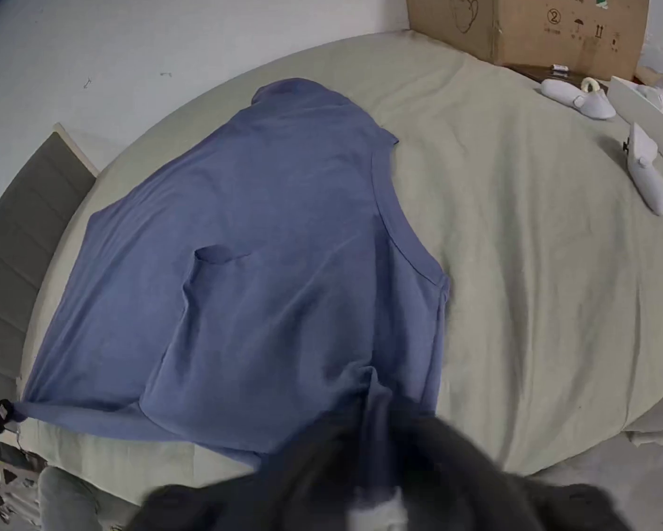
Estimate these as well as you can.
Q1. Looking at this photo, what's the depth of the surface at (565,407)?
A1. 10.2 cm.

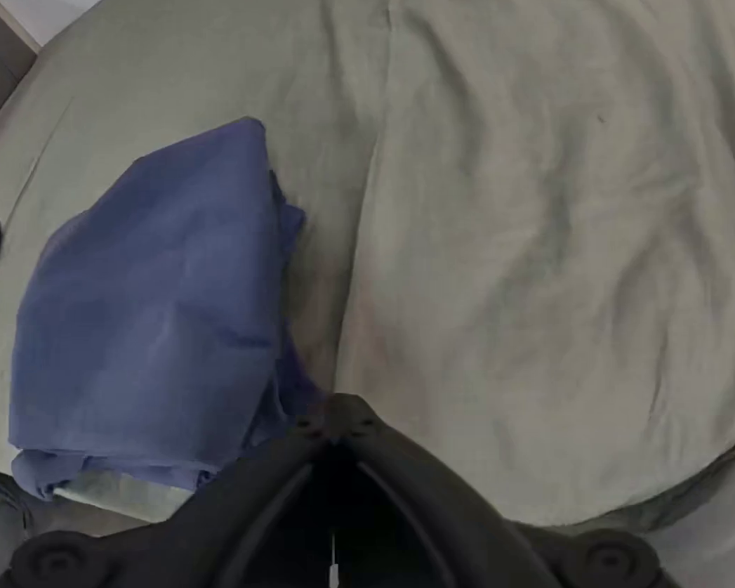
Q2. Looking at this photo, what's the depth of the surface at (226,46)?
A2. 33.1 cm.

